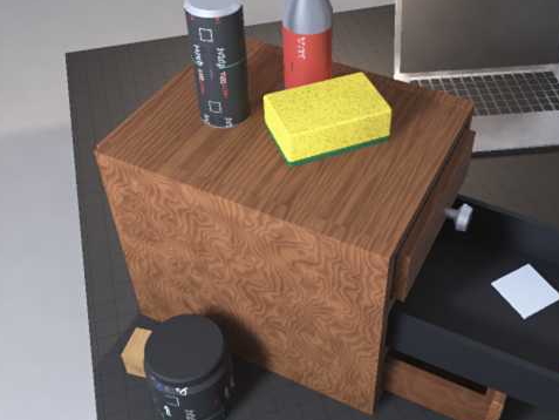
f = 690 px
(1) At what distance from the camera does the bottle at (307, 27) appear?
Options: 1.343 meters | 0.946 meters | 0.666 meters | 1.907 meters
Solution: 0.666 meters
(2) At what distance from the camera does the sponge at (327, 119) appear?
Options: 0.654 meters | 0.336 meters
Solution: 0.654 meters
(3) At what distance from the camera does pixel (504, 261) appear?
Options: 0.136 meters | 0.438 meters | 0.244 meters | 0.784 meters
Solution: 0.784 meters
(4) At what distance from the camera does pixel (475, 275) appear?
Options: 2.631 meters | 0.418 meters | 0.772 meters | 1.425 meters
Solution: 0.772 meters
